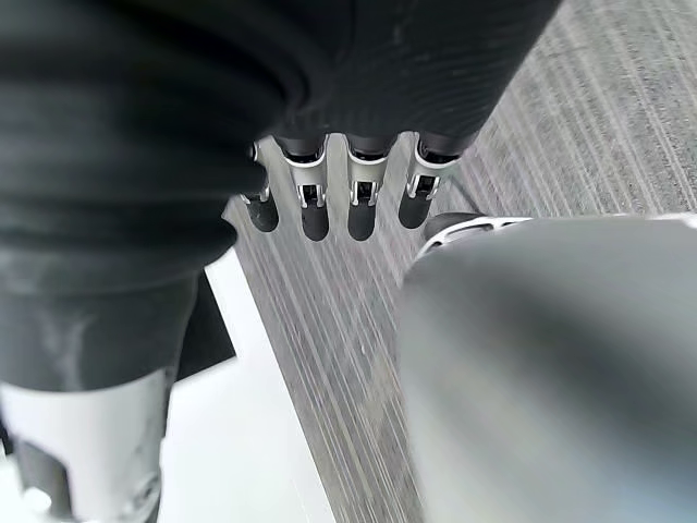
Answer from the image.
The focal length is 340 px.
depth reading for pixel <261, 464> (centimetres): 56
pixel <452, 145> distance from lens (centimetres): 11
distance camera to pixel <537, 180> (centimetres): 56
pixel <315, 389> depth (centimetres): 71
